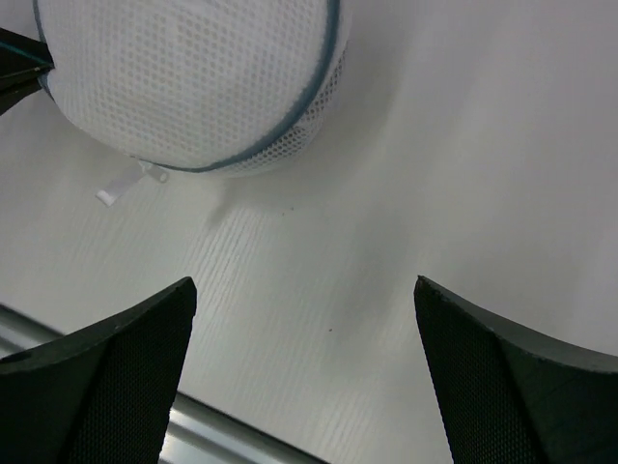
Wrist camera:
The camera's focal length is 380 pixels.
Point to the bag, then give the depth in cm. Not visible? Then just say NOT_FOUND.
<184, 78>, 18.3 cm
